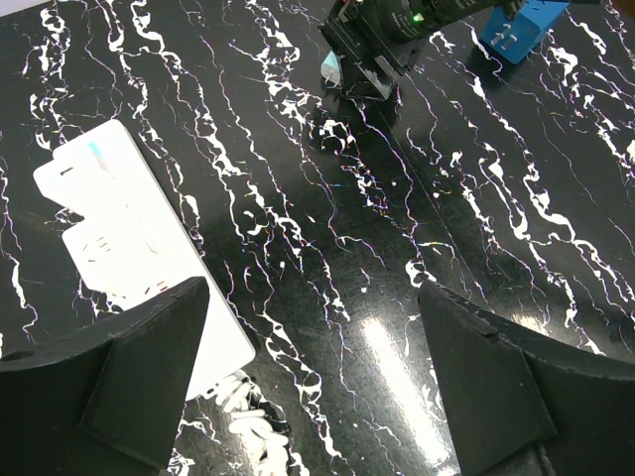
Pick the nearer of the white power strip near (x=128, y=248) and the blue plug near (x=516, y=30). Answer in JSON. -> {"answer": "white power strip"}
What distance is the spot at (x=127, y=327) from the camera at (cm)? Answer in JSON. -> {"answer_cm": 9.3}
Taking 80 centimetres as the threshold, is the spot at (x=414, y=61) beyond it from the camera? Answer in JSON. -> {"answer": false}
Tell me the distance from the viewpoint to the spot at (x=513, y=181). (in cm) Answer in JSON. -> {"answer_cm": 44.2}
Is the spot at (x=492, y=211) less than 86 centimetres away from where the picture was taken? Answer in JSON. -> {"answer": true}
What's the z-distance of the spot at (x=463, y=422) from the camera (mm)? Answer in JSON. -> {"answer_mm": 106}
